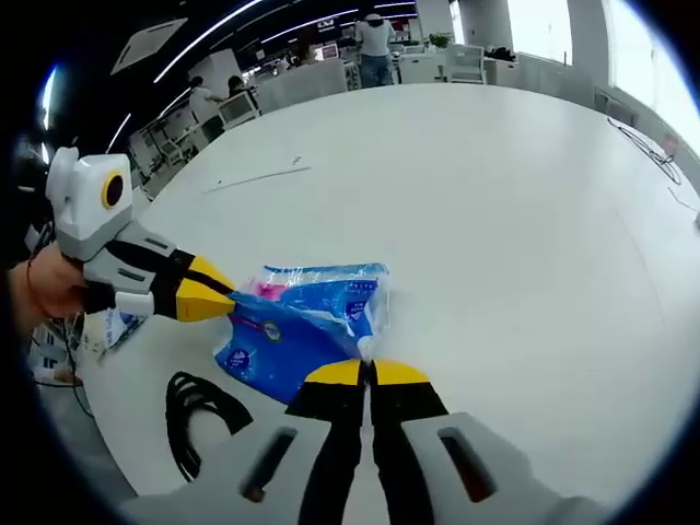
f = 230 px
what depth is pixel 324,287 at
Approx. 6.7 in
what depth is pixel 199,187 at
Approx. 17.2 in
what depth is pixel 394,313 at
Approx. 6.2 in
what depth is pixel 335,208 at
Approx. 9.7 in
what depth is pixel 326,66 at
Approx. 28.9 in
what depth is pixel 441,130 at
Approx. 12.9 in
